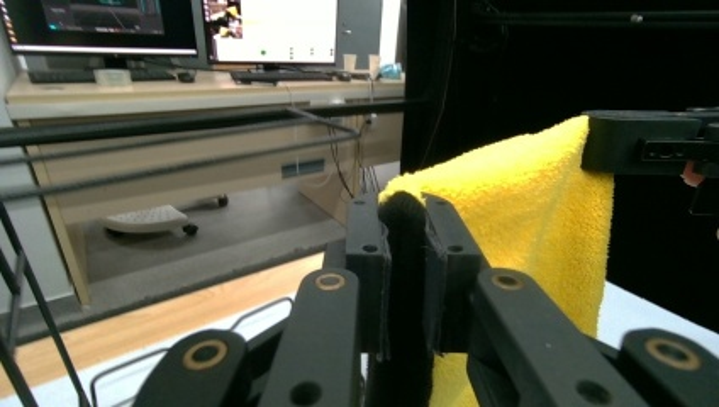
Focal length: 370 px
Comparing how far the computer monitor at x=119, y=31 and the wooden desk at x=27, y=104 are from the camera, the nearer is the wooden desk.
